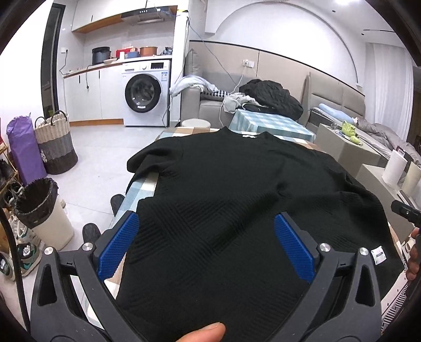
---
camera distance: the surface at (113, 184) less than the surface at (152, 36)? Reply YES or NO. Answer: YES
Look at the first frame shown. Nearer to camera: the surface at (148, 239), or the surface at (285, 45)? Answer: The surface at (148, 239), by the look of it.
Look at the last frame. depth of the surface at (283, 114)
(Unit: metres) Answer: 2.06 meters from the camera.
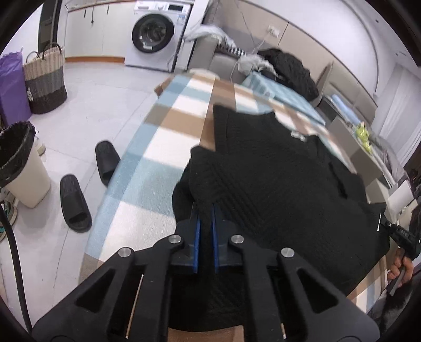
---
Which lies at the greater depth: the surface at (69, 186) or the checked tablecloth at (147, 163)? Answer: That's the surface at (69, 186).
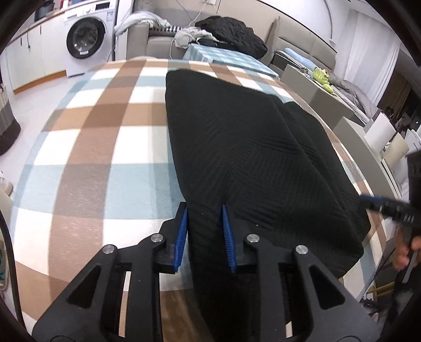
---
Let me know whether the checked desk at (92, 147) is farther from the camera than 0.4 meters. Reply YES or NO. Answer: NO
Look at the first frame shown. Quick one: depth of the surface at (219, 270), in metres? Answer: Its depth is about 0.23 meters.
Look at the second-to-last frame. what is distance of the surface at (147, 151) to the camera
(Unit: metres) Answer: Approximately 0.24 meters.
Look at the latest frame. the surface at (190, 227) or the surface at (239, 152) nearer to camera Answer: The surface at (190, 227).
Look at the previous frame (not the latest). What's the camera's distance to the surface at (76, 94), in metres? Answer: It's about 1.15 meters away.
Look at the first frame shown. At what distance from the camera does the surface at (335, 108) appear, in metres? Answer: 2.67 meters.
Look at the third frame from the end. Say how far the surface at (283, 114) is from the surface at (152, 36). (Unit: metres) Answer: 2.78 meters or so.
